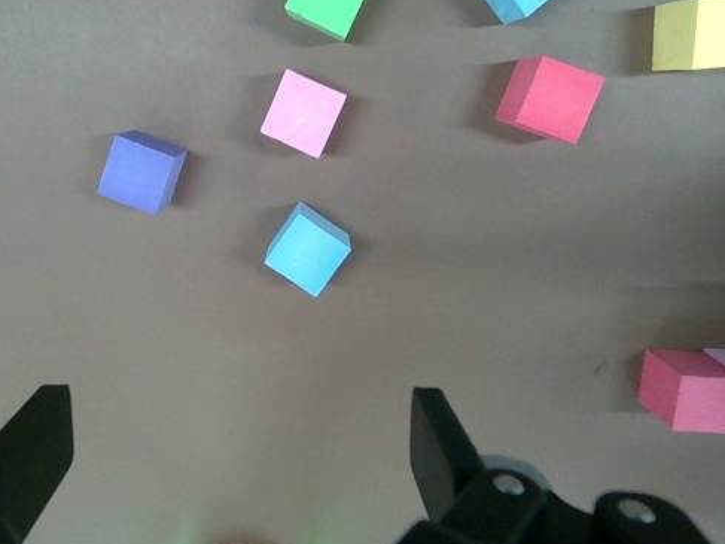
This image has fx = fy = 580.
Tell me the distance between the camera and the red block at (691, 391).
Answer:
Estimated at 55.8cm.
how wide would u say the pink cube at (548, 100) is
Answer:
Maybe 7.4cm.
